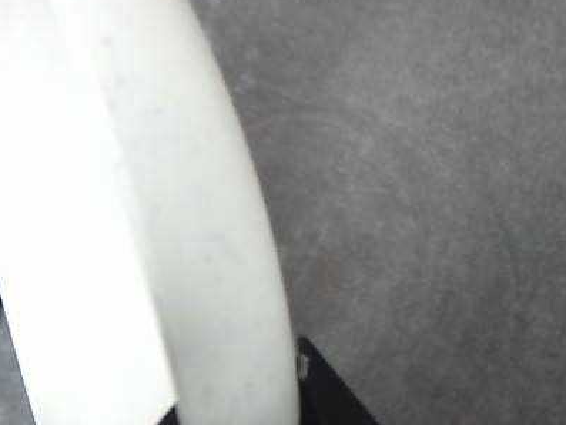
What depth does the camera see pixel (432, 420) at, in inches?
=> From the lens, pixel (432, 420) is about 9.0 in away.
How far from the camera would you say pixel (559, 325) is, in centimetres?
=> In this image, the depth of pixel (559, 325) is roughly 21.1 cm.
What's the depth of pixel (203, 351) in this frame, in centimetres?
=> Measured from the camera, pixel (203, 351) is 7.1 cm away.
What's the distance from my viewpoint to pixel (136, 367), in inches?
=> In camera coordinates, pixel (136, 367) has a depth of 7.8 in.
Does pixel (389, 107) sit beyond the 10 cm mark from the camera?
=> Yep
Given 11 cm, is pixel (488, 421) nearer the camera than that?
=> Nope
